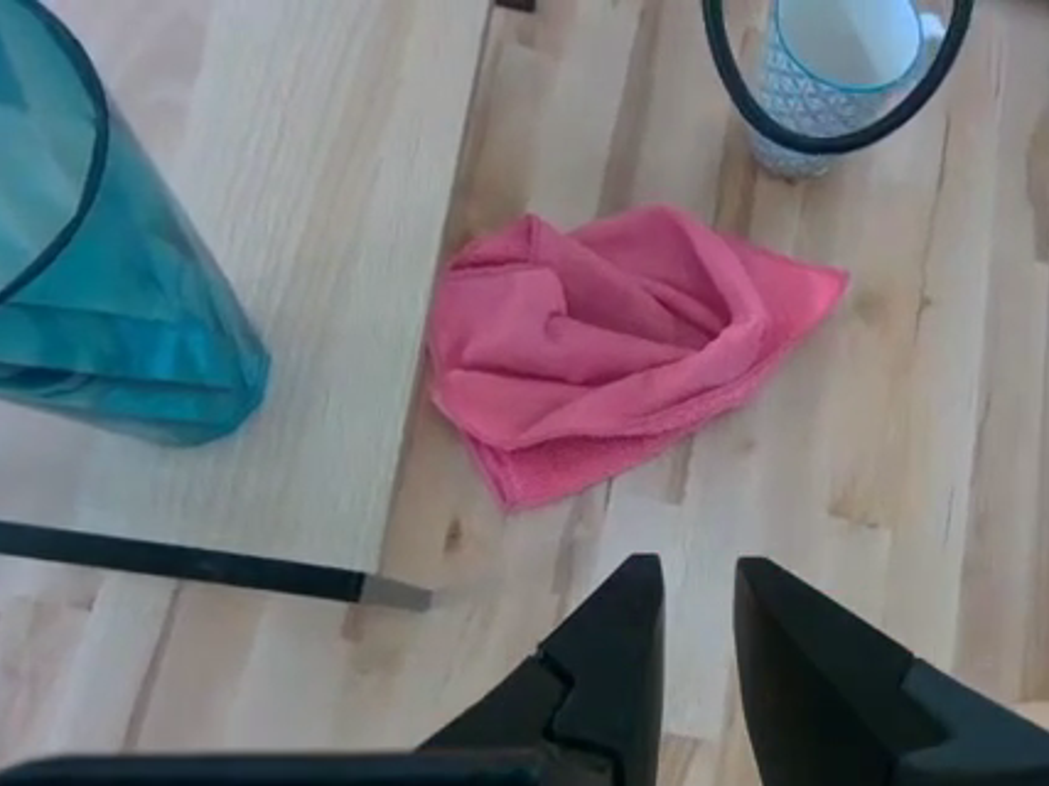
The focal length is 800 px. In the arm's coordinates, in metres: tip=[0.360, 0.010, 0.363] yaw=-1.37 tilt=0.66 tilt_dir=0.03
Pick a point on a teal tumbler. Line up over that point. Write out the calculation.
Teal tumbler: at (35, 293)
Spot straight below the gripper: (571, 669)
Gap right in the image: about -0.128 m
Gap up in the image: about 0.066 m
Image right, in the arm's axes = (cos(yaw), sin(yaw)) = (cos(-1.37), sin(-1.37)) = (0.199, -0.980)
Image up, in the arm's axes = (-sin(yaw), cos(yaw)) = (0.980, 0.199)
Move = gap right * image right + gap up * image up = -0.128 * (0.199, -0.980) + 0.066 * (0.980, 0.199) = (0.039, 0.139) m
Goal = tip + move = (0.360, 0.010) + (0.039, 0.139) = (0.399, 0.149) m
Distance to move = sqrt(0.039^2 + 0.139^2) = 0.144 m
Lined up already (within 0.02 m)? 0.144 >= 0.02, so no
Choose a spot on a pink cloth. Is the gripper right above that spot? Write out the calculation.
Pink cloth: at (612, 327)
Spot straight below the gripper: (571, 669)
Gap right in the image: about 0.019 m
Gap up in the image: about 0.195 m
Image right, in the arm's axes = (cos(yaw), sin(yaw)) = (cos(-1.37), sin(-1.37)) = (0.199, -0.980)
Image up, in the arm's axes = (-sin(yaw), cos(yaw)) = (0.980, 0.199)
Move = gap right * image right + gap up * image up = 0.019 * (0.199, -0.980) + 0.195 * (0.980, 0.199) = (0.195, 0.020) m
Goal = tip + move = (0.360, 0.010) + (0.195, 0.020) = (0.555, 0.030) m
Distance to move = sqrt(0.195^2 + 0.020^2) = 0.196 m
Lined up (within 0.02 m)? 0.196 >= 0.02, so no
